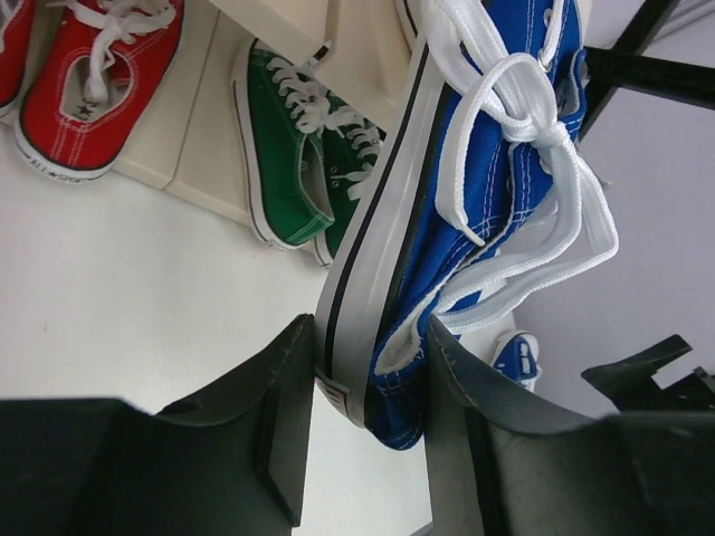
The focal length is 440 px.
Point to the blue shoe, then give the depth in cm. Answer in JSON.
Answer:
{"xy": [480, 168], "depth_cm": 12.6}

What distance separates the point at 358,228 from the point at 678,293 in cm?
78.9

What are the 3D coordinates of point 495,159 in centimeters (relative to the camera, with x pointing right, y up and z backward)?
(4.0, 3.3, -13.2)

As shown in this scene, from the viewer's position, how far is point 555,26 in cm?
14.7

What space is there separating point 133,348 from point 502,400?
1.154 ft

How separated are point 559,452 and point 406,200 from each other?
0.283 feet

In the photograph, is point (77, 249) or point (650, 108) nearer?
point (77, 249)

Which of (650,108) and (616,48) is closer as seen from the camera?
(616,48)

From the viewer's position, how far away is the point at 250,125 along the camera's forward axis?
1.415 ft

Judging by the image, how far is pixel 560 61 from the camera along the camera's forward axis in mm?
153

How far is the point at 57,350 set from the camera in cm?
31.7

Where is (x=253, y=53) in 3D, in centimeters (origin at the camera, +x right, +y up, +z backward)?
(-11.5, 22.4, -45.1)

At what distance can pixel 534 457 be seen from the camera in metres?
0.048

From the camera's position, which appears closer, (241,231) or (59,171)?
(59,171)

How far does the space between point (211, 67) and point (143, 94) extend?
13.5cm

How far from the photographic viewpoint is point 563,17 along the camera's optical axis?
0.488 ft

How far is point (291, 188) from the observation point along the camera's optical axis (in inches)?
15.98

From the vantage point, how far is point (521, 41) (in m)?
0.144
